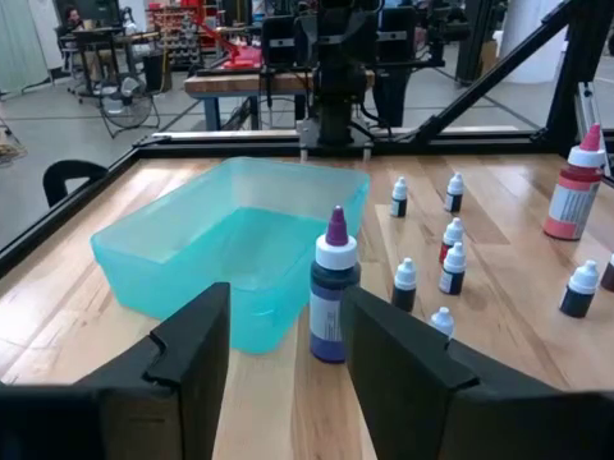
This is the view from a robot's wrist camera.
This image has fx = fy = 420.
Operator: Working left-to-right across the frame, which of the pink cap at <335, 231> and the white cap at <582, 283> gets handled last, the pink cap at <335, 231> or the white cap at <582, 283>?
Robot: the white cap
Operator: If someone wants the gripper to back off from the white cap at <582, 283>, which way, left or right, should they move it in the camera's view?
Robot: left
